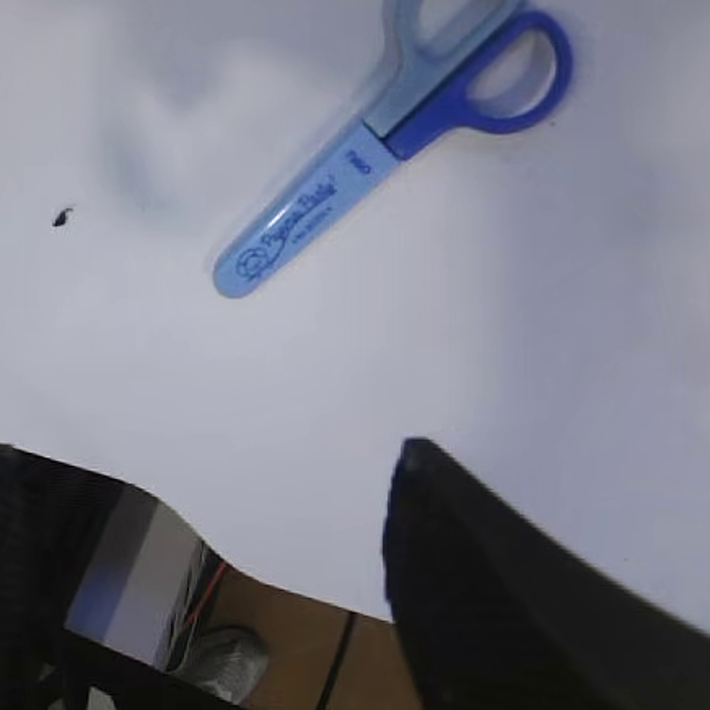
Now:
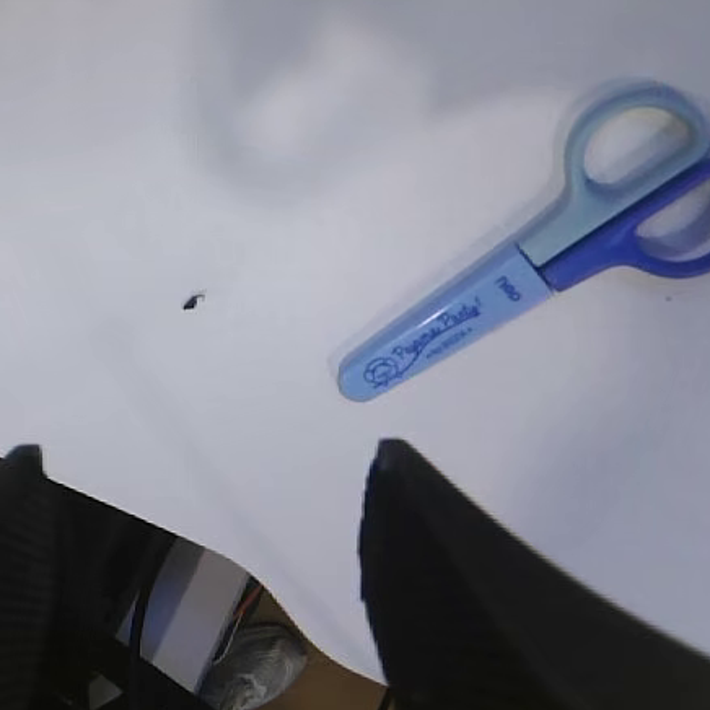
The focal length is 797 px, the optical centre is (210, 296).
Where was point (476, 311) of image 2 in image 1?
[332, 189]
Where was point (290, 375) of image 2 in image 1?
[169, 282]
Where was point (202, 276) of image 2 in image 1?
[70, 189]
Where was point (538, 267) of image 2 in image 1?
[382, 138]
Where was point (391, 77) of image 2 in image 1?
out of view
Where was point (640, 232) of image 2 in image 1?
[472, 94]
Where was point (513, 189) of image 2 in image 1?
[352, 66]
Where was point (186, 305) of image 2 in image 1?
[56, 221]
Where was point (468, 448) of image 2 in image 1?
[345, 334]
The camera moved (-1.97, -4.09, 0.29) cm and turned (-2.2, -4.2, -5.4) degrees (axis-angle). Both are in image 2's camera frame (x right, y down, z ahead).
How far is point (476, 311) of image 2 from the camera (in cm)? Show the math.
Same point in image 1: (332, 189)
Lens distortion: small
Without the rotation = (332, 189) rotated by (2.2, 4.2, 5.4) degrees = (405, 171)
Disparity in y = 171 - 311 = -140 px
Pixels from centre = 171 - 296 = -125 px
Depth = (focal length * move down - pixels from centre * move ahead) / disparity = (797 * (-4.09) - (-125) * 0.29) / (-140) = (-3259.73 - (-36.25)) / (-140) = -3223.48 / (-140) = 23.0 cm
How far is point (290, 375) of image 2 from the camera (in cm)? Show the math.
Same point in image 1: (169, 282)
Lens distortion: small
Without the rotation = (169, 282) rotated by (2.2, 4.2, 5.4) degrees = (230, 250)
Disparity in y = 250 - 375 = -125 px
Pixels from centre = 250 - 296 = -46 px
Depth = (focal length * move down - pixels from centre * move ahead) / disparity = (797 * (-4.09) - (-46) * 0.29) / (-125) = (-3259.73 - (-13.34)) / (-125) = -3246.39 / (-125) = 26.0 cm
